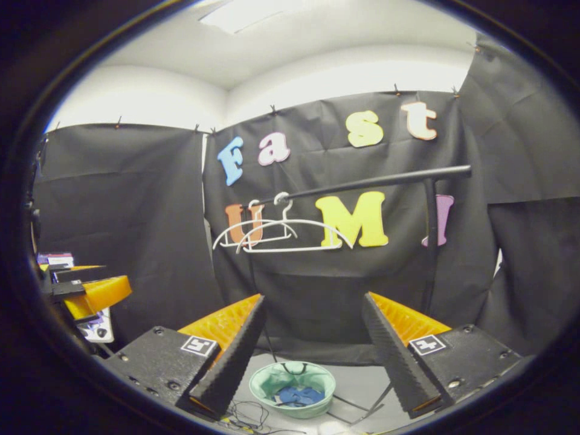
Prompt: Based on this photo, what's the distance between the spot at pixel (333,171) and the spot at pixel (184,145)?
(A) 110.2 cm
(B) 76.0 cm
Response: (A)

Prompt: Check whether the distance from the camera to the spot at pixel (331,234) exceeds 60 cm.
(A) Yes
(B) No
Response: (A)

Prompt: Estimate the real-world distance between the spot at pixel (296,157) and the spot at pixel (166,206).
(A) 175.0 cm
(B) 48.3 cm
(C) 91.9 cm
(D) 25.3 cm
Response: (C)

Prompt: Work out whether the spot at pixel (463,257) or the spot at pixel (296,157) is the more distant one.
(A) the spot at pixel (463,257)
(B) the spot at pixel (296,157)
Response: (B)

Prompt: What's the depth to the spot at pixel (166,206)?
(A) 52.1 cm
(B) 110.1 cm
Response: (B)

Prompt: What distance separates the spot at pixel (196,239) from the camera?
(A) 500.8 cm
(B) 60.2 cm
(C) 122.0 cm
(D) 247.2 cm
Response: (C)

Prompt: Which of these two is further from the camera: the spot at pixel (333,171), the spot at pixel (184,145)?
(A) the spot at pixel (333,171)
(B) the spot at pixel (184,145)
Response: (B)

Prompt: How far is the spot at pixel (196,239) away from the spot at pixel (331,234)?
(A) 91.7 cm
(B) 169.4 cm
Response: (A)

